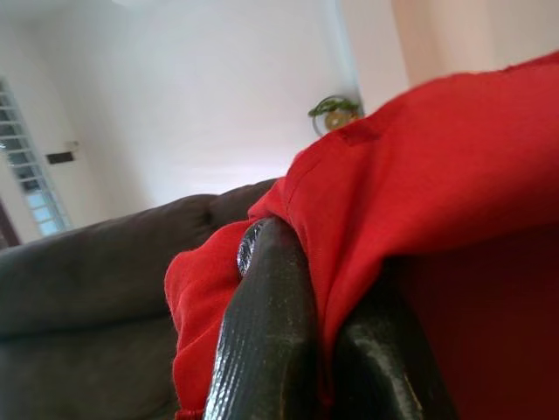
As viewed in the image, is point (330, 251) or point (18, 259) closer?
point (330, 251)

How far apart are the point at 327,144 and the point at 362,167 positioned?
1.1 centimetres

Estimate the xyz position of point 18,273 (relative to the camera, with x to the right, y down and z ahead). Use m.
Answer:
(-0.577, 0.142, 0.777)

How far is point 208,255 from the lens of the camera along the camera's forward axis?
11.6cm

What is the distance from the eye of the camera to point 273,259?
0.062 m

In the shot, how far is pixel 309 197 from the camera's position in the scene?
2.59 inches

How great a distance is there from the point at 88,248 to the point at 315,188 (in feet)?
2.598

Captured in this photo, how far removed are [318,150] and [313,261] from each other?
0.97 inches

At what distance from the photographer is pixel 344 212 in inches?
2.42

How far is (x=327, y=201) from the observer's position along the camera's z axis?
0.063 m

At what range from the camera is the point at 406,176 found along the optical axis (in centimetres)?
6.2

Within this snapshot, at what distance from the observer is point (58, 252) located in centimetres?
75.9

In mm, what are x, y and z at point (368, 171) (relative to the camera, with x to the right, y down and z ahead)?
(16, -7, 65)

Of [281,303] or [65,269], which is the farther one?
[65,269]

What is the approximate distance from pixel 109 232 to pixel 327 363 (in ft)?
2.528

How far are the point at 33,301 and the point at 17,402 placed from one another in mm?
219

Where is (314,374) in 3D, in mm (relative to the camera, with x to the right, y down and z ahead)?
(5, 24, 51)

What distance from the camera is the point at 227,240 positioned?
0.384 ft

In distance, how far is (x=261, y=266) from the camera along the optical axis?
0.062 m

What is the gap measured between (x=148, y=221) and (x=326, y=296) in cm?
71.1

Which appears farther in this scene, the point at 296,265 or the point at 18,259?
the point at 18,259
